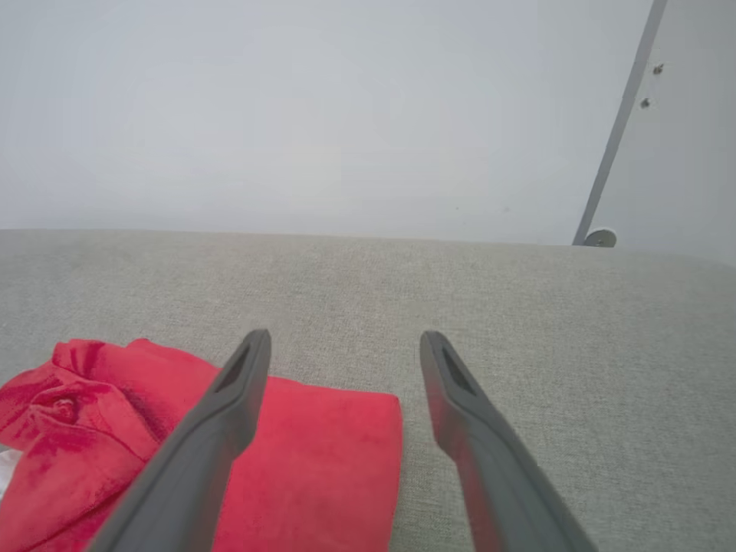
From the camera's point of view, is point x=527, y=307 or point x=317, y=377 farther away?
point x=527, y=307

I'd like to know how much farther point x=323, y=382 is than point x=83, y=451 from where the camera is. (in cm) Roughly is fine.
9 centimetres

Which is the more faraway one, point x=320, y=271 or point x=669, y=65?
point x=669, y=65

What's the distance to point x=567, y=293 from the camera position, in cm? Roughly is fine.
32 centimetres

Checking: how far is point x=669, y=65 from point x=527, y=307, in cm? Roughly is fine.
35 centimetres

